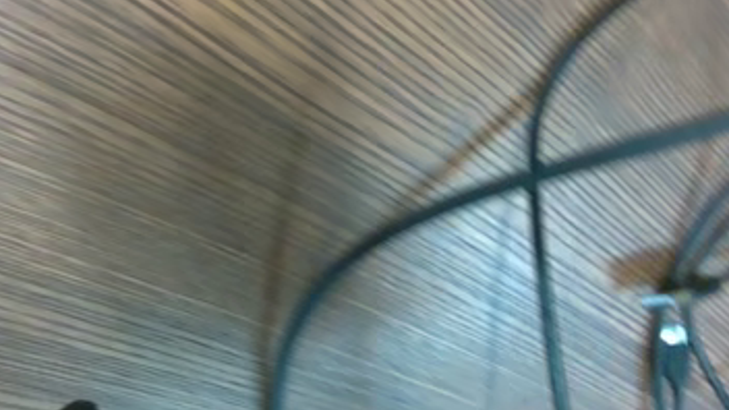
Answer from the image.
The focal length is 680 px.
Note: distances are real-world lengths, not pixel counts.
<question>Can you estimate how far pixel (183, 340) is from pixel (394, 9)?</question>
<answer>Roughly 9.4 cm.</answer>
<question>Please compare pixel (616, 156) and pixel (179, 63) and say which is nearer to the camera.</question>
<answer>Pixel (179, 63), it seems.</answer>
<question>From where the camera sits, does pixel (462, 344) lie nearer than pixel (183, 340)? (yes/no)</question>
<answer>no</answer>
